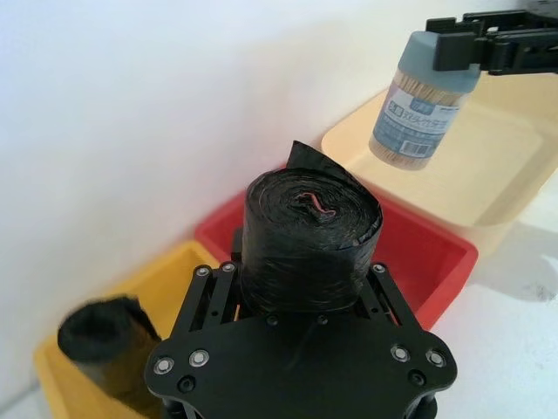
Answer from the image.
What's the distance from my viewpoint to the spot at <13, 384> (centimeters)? Around 31cm.
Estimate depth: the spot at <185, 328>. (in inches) Around 5in.
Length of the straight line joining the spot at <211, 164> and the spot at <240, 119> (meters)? Around 0.06m.
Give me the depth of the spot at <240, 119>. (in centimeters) Around 39cm.
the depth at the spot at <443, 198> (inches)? Around 19in.
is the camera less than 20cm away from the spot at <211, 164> No.
